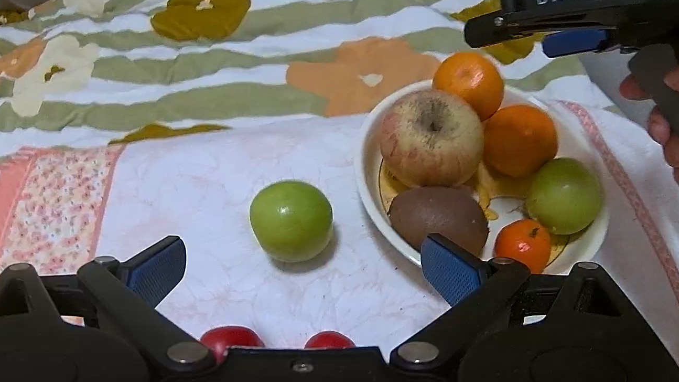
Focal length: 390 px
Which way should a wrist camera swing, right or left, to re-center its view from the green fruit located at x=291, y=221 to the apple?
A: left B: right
B
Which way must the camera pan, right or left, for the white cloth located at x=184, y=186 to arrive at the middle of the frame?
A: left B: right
A
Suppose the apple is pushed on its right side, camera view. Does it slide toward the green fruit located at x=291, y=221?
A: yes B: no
A
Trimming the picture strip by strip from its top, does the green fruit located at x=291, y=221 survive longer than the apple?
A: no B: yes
B
